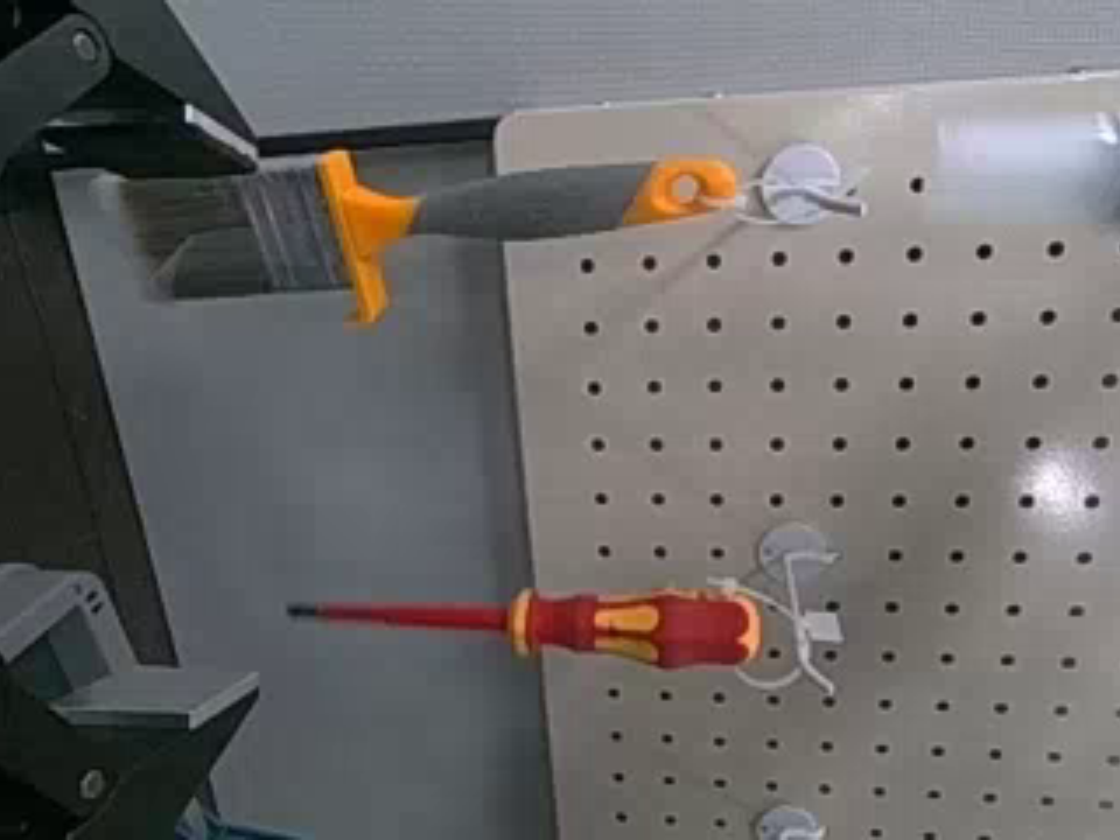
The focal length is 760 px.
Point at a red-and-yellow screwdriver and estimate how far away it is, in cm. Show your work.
Position in the image: (673, 628)
Edges: (523, 593), (523, 652)
Apparent span = 652 - 593 = 59 px
Physical span ≈ 2.5 cm
Distance = focal length · physical span / apparent span = 760 · 2.5 / 59 = 32.2 cm
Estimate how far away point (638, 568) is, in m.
0.40
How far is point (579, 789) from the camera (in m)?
0.45
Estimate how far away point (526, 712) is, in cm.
47.1
